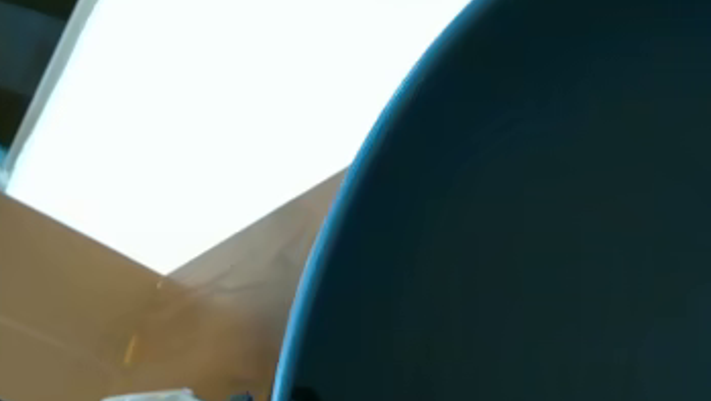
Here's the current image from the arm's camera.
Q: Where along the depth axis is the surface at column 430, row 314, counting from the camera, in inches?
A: 5 in
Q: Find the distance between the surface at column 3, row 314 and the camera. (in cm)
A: 111 cm
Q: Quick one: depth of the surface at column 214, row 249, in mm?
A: 1108 mm
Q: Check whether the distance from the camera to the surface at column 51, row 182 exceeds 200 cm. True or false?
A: false
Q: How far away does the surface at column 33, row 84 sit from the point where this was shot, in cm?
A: 92 cm
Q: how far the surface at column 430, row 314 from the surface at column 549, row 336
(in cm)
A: 3 cm
